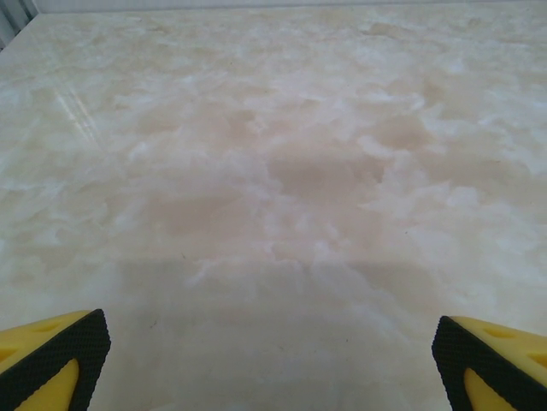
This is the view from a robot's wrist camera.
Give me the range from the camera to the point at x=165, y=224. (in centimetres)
19.0 cm
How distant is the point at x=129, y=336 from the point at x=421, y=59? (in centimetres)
29.5 cm
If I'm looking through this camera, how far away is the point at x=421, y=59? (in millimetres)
280 mm
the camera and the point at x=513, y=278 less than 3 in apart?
No
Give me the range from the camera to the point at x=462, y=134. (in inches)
8.8 in
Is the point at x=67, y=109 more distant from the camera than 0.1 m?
Yes
